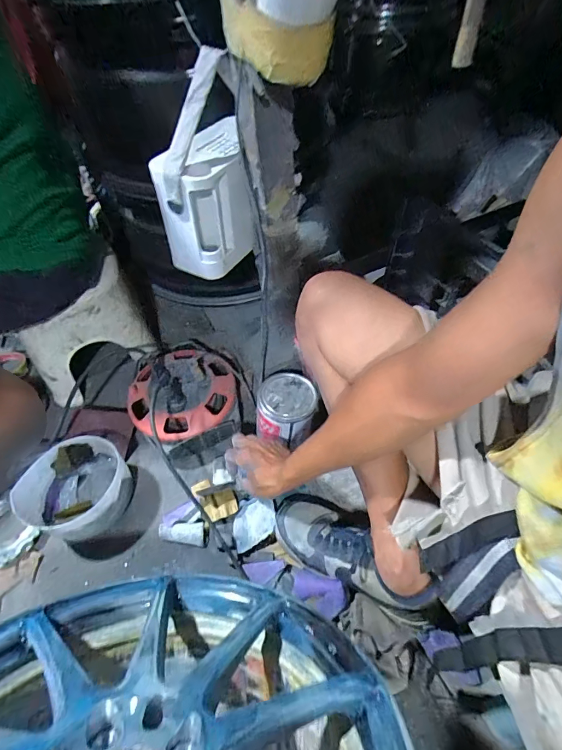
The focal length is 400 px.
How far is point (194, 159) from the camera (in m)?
0.515
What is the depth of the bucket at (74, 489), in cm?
68.4
